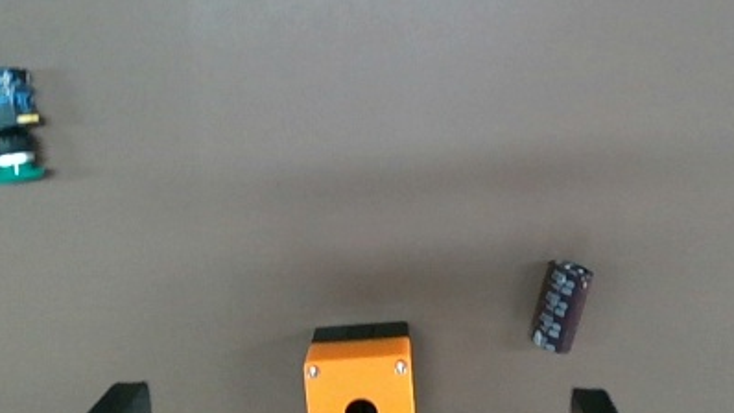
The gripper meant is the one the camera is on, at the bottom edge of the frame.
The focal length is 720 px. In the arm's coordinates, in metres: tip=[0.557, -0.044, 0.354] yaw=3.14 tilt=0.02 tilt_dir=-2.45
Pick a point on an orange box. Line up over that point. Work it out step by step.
Orange box: pixel (358, 369)
Spot straight below the gripper: (387, 177)
Gap right in the image ~ -0.021 m
Gap up in the image ~ -0.121 m
Image right, in the arm's axes = (cos(yaw), sin(yaw)) = (cos(3.14), sin(3.14)) = (-1.000, 0.002)
Image up, in the arm's axes = (-sin(yaw), cos(yaw)) = (-0.002, -1.000)
Move = gap right * image right + gap up * image up = -0.021 * (-1.000, 0.002) + (-0.121) * (-0.002, -1.000) = (0.021, 0.121) m
Target = tip + move = (0.557, -0.044) + (0.021, 0.121) = (0.578, 0.077) m
Distance to move = sqrt(0.021**2 + 0.121**2) = 0.123 m
Already lined up (within 0.02 m)? 0.123 >= 0.02, so no
